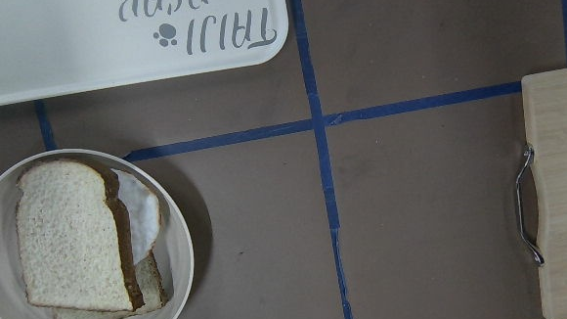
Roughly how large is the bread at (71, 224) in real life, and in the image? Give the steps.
Physical size ≈ 13.4 cm
Edges: (61, 159), (86, 310)
Apparent size = sqrt((86 - 61)^2 + (310 - 159)^2) = 153 px
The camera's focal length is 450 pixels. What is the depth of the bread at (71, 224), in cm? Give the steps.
Distance = focal length * physical size / apparent size = 450 * 13.4 / 153 = 39.4 cm
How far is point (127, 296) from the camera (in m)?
0.391
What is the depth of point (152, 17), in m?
0.398
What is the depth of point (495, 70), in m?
0.412
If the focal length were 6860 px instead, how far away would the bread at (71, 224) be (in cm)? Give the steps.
Distance = focal length * physical size / apparent size = 6860 * 13.4 / 153 = 600.8 cm
